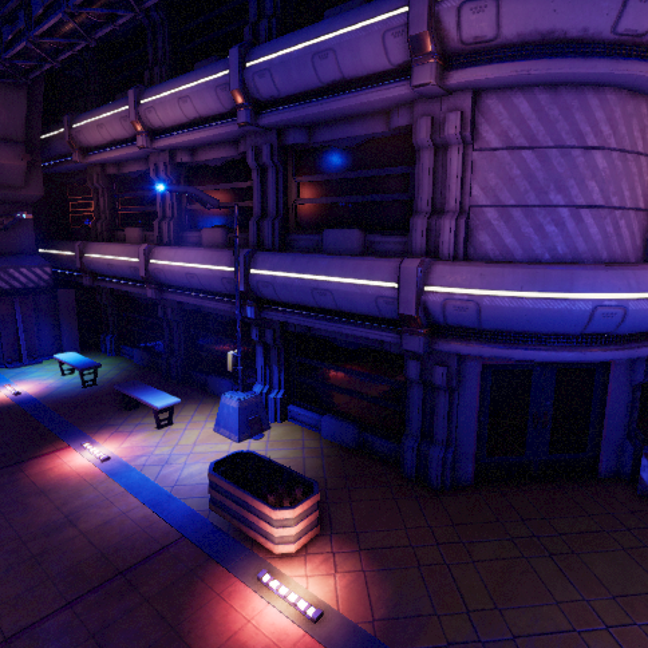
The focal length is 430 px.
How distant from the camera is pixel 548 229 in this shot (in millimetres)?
7343

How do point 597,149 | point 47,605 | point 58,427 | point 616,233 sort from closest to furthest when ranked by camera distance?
1. point 47,605
2. point 597,149
3. point 616,233
4. point 58,427

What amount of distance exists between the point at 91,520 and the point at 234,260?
6049 mm

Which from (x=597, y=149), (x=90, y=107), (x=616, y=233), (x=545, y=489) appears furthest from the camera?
(x=90, y=107)

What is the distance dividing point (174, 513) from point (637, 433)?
993 cm

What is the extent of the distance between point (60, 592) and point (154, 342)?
11.3 meters

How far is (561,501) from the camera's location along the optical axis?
8323 millimetres

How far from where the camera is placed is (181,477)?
31.2ft

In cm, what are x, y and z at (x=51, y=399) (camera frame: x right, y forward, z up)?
(-831, 1392, -228)

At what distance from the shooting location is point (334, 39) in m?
7.95

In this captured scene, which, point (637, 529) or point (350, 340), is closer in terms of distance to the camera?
point (637, 529)

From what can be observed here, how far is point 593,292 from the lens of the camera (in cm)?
662

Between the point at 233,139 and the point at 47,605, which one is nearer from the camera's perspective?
the point at 47,605

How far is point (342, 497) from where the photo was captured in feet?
28.4

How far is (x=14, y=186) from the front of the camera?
55.5ft

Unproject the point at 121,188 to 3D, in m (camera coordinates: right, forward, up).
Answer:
(-7.85, 17.11, 5.35)

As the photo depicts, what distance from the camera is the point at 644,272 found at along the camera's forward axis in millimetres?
6794

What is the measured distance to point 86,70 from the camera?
16744 millimetres

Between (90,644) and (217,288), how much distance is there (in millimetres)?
7924

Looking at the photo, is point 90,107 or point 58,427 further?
point 90,107

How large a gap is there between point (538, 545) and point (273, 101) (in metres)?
10.5

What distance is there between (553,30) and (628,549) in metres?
8.47

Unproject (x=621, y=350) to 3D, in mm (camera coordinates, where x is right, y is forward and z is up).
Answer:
(5287, 7251, -453)
